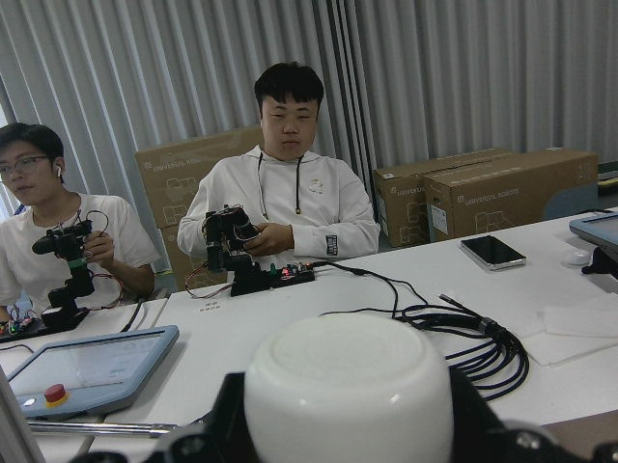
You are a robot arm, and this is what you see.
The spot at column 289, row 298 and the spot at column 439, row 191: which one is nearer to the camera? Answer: The spot at column 289, row 298
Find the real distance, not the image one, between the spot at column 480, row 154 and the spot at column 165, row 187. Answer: 2.11 metres
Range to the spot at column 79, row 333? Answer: 0.98 metres
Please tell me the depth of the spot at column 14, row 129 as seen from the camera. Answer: 1.19 metres
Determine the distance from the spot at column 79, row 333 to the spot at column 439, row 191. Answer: 2.13 metres
